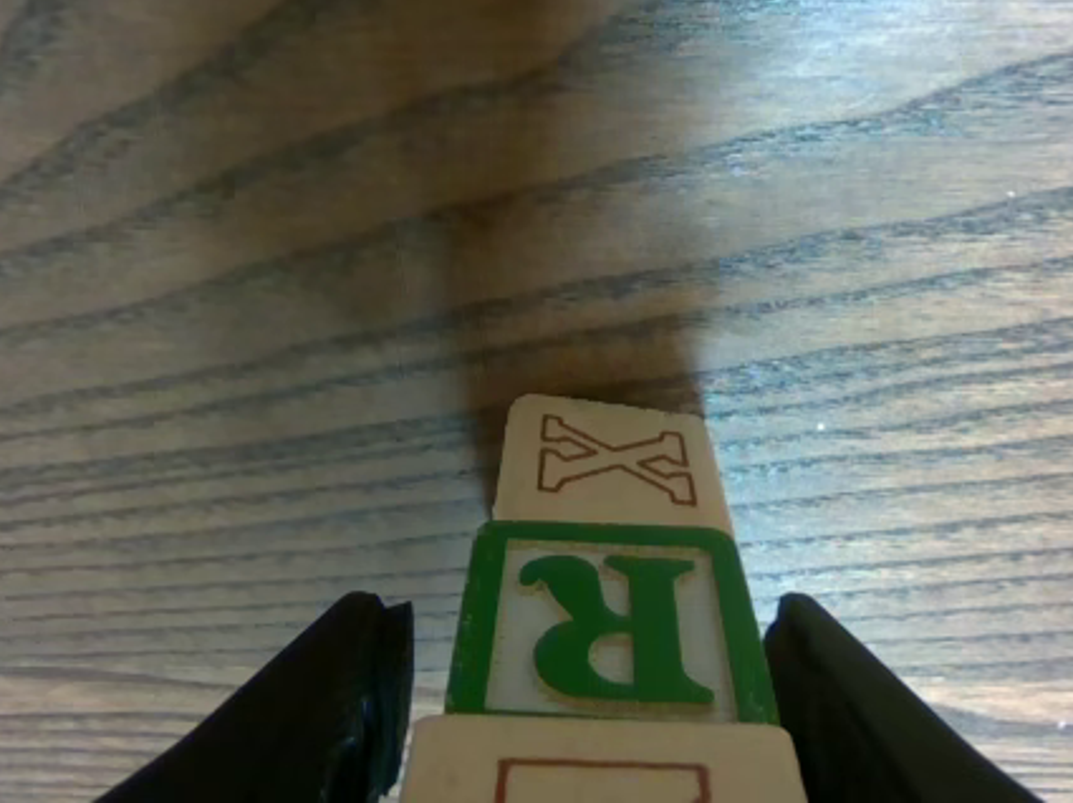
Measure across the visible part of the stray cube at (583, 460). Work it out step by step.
True size ≈ 2.8 cm
Endpoints: (504, 456), (715, 468)
Size in the image = √((715 − 504)² + (468 − 456)²) = 211 px
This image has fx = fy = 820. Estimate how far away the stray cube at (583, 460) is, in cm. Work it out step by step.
Distance from the camera = focal length × true size ÷ size in the image = 820 × 2.8 ÷ 211 = 10.9 cm
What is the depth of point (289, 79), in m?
0.103
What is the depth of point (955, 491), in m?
0.129
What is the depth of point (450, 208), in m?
0.110
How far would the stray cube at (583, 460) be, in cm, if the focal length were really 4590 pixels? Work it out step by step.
Distance from the camera = focal length × true size ÷ size in the image = 4590 × 2.8 ÷ 211 = 60.9 cm
